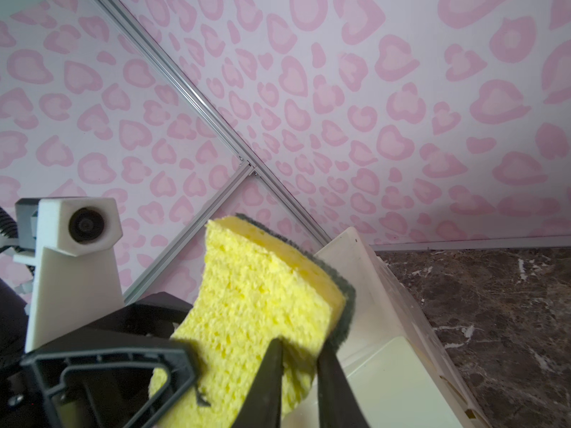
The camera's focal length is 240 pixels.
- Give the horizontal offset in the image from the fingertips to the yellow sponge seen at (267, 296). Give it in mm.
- 12 millimeters left
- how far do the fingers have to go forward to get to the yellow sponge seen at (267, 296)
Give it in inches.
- roughly 0.4 inches
